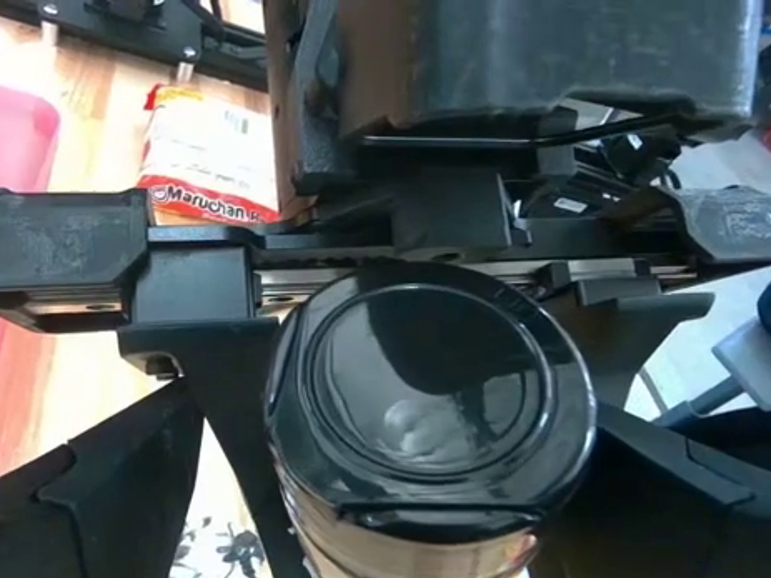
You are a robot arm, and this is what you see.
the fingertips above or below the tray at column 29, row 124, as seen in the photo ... below
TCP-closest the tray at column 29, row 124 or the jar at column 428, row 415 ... the jar
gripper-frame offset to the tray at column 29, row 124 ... left by 6.3 inches, up by 1.9 inches, forward by 7.8 inches
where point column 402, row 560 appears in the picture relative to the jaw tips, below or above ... below
